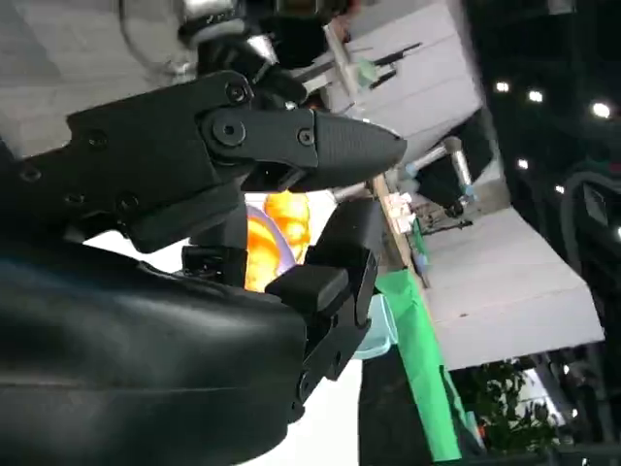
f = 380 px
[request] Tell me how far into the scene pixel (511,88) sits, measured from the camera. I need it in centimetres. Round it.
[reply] 367
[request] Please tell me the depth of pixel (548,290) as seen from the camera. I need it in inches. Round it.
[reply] 94
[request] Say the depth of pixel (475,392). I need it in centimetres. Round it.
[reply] 386
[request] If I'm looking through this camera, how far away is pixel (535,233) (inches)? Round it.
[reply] 112
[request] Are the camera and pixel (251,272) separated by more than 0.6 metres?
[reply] no
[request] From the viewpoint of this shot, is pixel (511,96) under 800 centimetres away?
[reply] yes
